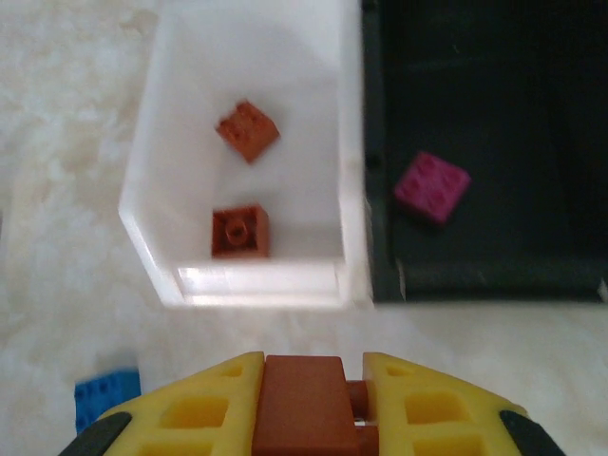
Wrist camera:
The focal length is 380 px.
Do you know how wide the pink brick near <431, 187> is?
Answer: About 3.3 centimetres
What's the as-the-crow-flies distance from the blue brick near <108, 389> to the white bin near <286, 56>?
Answer: About 24.2 centimetres
